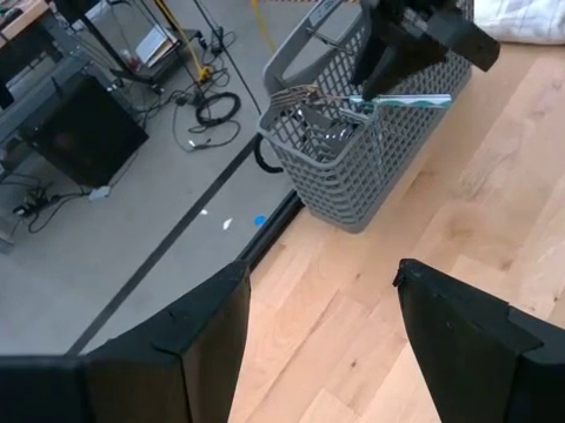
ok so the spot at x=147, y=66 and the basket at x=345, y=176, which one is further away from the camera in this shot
spot at x=147, y=66
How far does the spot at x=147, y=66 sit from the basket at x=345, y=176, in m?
2.674
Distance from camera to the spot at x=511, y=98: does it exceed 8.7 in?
yes
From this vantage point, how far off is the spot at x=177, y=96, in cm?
253.3
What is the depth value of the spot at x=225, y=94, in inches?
91.3
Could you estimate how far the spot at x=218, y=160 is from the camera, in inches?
79.2
